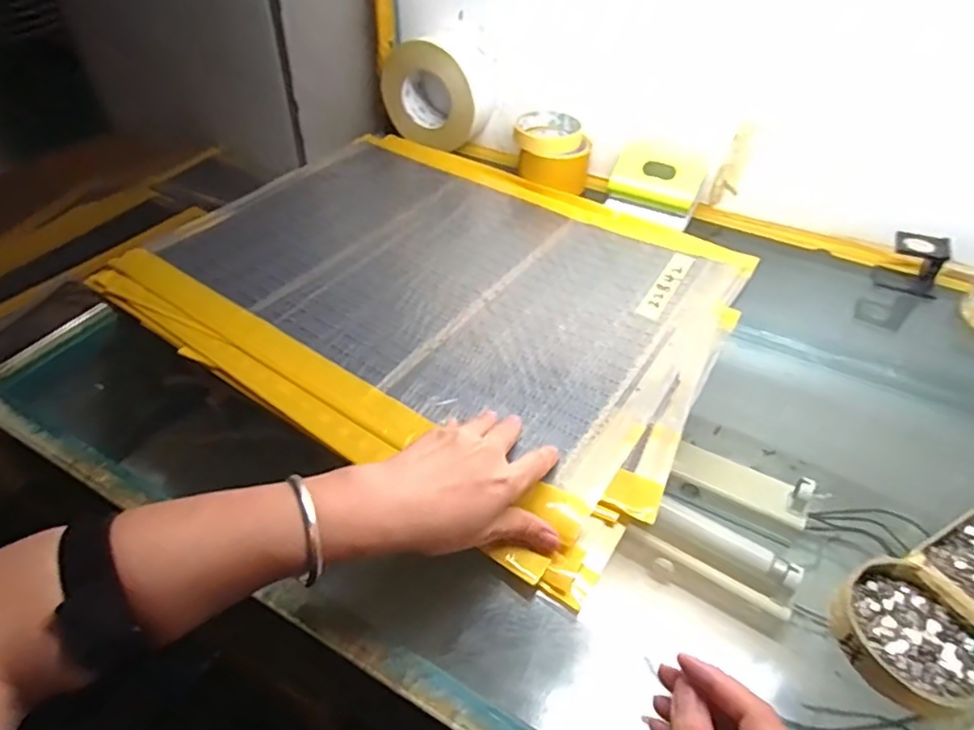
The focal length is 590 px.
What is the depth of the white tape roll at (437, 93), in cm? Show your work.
Endpoints: (438, 34), (439, 149)
True size ≈ 15.4 cm
Size in the image = √((439 - 438)² + (149 - 34)²) = 115 px
Depth = focal length × true size / size in the image = 590 × 15.4 / 115 = 79.0 cm
